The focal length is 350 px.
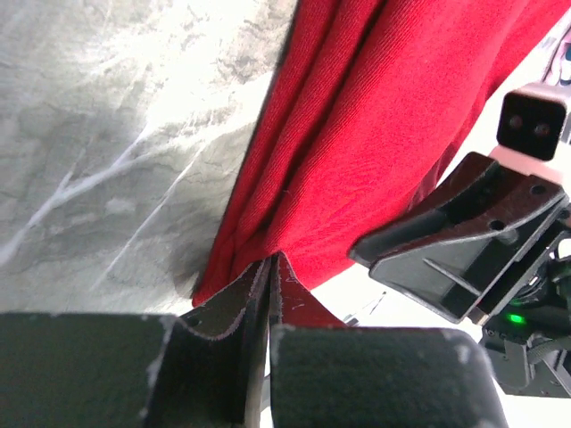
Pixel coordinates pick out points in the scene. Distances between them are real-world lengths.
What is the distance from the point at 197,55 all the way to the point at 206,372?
7.1 centimetres

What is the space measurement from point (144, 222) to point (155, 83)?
1.69 inches

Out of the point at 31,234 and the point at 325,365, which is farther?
the point at 31,234

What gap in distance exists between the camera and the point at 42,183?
2.95 inches

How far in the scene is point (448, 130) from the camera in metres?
0.170

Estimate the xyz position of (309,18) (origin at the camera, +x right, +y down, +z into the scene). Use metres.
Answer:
(0.007, -0.056, 0.099)

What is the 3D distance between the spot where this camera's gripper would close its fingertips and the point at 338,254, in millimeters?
55

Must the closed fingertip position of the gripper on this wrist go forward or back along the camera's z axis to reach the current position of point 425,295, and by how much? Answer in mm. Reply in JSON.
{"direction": "forward", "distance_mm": 59}

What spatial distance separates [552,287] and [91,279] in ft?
1.025

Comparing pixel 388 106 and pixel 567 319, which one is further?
pixel 567 319

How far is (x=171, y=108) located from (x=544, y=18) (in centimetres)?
22.9

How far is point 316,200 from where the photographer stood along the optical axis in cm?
13.3

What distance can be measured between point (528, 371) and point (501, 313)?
0.046 metres

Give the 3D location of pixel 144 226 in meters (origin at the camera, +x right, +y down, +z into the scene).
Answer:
(-0.042, 0.003, 0.106)

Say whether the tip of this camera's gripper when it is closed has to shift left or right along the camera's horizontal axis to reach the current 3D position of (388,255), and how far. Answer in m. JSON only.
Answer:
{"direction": "right", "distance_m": 0.062}

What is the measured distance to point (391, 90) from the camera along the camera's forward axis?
0.118m

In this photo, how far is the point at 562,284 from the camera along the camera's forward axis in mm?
249

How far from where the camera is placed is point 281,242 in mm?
133

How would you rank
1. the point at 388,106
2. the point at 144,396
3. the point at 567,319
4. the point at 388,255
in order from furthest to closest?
the point at 567,319 → the point at 388,255 → the point at 388,106 → the point at 144,396

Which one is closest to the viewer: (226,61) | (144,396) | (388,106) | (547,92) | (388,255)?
(144,396)

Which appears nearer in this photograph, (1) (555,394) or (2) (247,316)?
(2) (247,316)

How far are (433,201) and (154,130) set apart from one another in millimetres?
179

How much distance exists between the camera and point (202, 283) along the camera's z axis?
0.496 feet

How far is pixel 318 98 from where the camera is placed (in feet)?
0.363

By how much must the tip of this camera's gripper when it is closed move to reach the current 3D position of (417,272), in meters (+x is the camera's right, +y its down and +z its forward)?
(0.081, 0.014, 0.049)

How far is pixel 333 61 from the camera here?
0.346ft

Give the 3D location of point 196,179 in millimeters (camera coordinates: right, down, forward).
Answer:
(-28, -12, 111)
